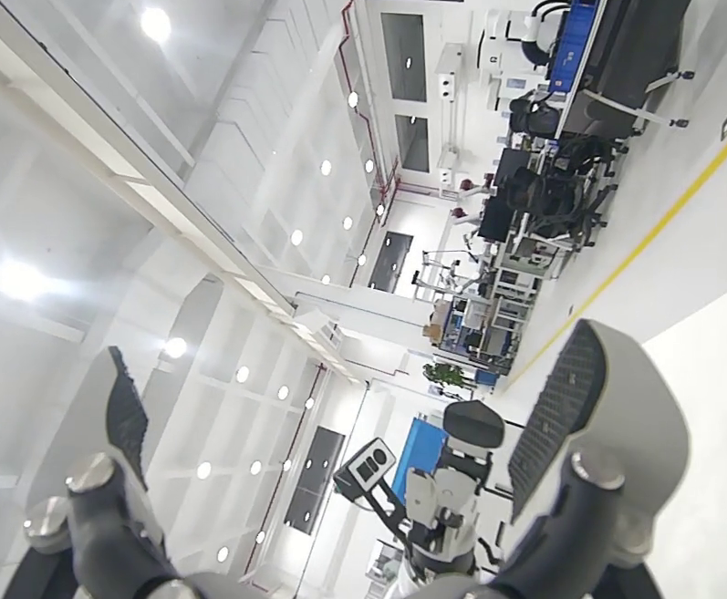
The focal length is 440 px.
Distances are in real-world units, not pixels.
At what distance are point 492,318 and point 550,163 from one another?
224.5cm

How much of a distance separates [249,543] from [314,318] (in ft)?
12.984

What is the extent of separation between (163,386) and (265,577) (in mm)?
4120

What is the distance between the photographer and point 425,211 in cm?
716.8

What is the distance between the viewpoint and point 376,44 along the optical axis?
22.393 ft

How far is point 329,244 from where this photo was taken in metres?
6.855

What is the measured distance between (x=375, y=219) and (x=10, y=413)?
18.568 ft

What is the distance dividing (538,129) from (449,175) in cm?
277.5

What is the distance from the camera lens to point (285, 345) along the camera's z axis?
665.4cm

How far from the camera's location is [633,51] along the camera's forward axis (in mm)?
2980

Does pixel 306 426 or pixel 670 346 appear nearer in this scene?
pixel 670 346

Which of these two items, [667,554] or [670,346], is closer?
[667,554]

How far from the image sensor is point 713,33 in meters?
2.881

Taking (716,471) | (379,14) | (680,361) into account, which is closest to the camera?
(716,471)

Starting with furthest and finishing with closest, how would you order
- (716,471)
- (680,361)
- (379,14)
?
(379,14) → (680,361) → (716,471)

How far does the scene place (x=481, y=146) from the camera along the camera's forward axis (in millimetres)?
6882

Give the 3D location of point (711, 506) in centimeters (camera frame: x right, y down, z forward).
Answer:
(33.5, 19.8, 42.2)

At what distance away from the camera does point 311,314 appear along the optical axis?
5983 millimetres

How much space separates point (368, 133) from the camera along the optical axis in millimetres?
7226

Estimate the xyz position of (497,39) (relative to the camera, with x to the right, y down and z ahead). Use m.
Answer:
(1.150, -2.173, 3.858)

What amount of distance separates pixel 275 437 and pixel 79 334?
3.788 meters

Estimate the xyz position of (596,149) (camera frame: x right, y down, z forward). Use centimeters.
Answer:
(239.5, -152.0, 472.2)

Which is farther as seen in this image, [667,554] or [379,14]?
[379,14]
